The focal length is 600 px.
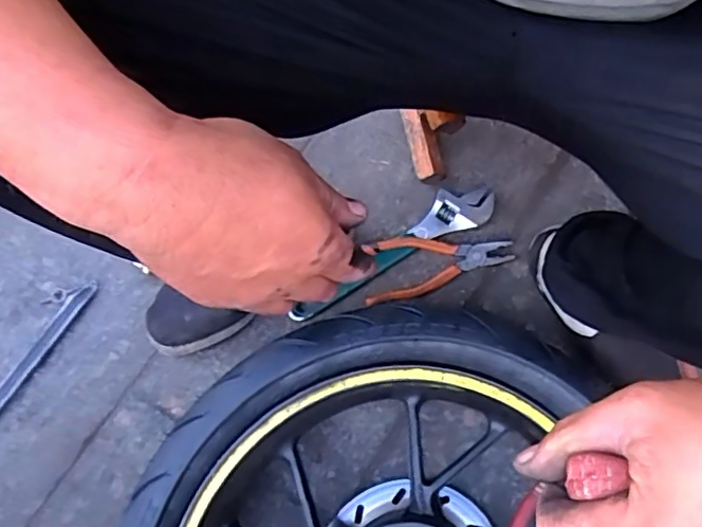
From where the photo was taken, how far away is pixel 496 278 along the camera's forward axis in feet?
2.482

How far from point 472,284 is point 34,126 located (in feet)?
1.907

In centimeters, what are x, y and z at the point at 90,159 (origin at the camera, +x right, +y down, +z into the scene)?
(-9.9, -4.0, 24.9)

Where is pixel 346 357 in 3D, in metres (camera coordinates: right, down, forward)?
(-0.002, 0.095, 0.619)

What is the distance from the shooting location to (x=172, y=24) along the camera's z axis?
356mm

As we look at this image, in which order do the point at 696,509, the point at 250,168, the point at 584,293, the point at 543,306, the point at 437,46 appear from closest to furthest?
the point at 696,509
the point at 250,168
the point at 437,46
the point at 584,293
the point at 543,306

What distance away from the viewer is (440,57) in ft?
1.281

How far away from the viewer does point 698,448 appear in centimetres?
22.4

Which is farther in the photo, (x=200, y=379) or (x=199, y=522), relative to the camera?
(x=200, y=379)

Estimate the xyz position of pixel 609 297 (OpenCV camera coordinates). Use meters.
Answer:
(0.255, 0.034, 0.562)

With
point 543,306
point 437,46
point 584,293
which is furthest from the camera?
point 543,306

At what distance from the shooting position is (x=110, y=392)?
30.92 inches

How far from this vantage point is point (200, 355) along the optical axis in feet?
2.539

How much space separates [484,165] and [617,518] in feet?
2.019

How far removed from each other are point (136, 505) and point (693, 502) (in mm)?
529

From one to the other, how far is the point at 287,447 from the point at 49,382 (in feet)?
1.107

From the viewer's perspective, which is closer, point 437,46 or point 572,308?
point 437,46

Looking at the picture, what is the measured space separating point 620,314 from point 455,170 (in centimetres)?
32.4

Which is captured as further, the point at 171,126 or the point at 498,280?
the point at 498,280

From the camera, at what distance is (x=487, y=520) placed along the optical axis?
0.669 metres

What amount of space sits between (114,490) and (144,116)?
0.620 meters

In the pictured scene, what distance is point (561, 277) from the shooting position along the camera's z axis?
60.4cm

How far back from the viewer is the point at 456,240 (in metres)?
0.767
